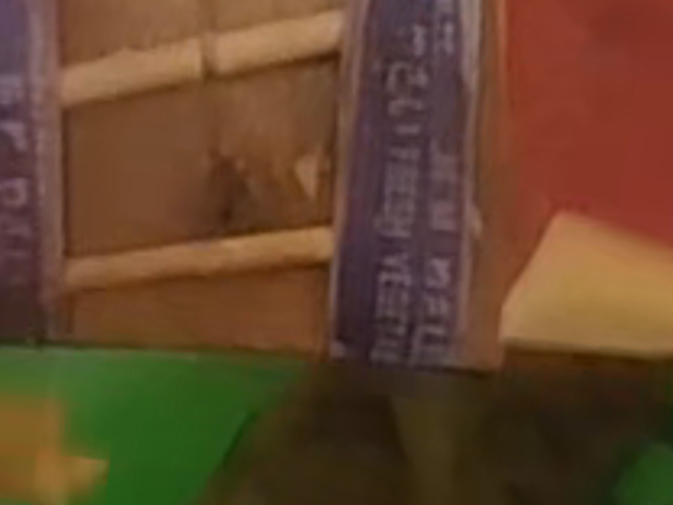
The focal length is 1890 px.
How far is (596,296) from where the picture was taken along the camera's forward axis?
8.28 inches

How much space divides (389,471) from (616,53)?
29.4 cm

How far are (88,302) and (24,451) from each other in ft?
0.163

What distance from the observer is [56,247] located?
258 millimetres

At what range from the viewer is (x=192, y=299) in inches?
10.35

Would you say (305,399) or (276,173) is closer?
(276,173)

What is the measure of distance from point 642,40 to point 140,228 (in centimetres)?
7.9

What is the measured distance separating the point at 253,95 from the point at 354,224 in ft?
0.077

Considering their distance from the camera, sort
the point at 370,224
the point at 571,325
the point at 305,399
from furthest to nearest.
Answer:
the point at 305,399
the point at 370,224
the point at 571,325

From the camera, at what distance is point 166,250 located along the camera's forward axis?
0.257 metres

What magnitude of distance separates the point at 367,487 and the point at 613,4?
0.299 m

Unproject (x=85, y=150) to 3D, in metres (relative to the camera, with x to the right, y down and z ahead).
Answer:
(-0.035, -0.014, 0.262)

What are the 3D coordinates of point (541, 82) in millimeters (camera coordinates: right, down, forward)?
(30, -25, 280)

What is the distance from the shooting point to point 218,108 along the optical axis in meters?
0.262

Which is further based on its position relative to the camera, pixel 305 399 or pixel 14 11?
pixel 305 399

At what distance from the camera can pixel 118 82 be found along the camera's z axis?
257 millimetres

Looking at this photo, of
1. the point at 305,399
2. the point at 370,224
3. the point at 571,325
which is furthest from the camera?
the point at 305,399

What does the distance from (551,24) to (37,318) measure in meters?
0.086

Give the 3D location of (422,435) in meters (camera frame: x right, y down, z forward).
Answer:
(0.025, 0.054, 0.558)

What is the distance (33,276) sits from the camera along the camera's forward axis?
0.258 metres

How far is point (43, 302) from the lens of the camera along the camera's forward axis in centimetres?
26.0

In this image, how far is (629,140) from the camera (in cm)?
28.2
